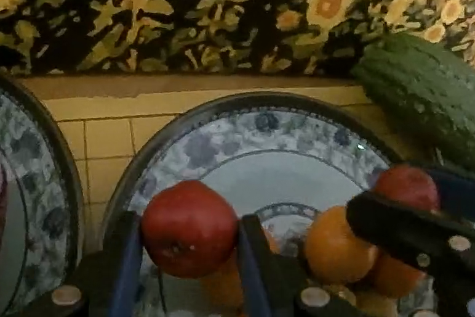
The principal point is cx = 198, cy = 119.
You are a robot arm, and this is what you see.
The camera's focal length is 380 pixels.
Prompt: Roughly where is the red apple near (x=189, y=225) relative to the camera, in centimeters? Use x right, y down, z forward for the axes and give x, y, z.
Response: 0.1, 2.8, 10.7

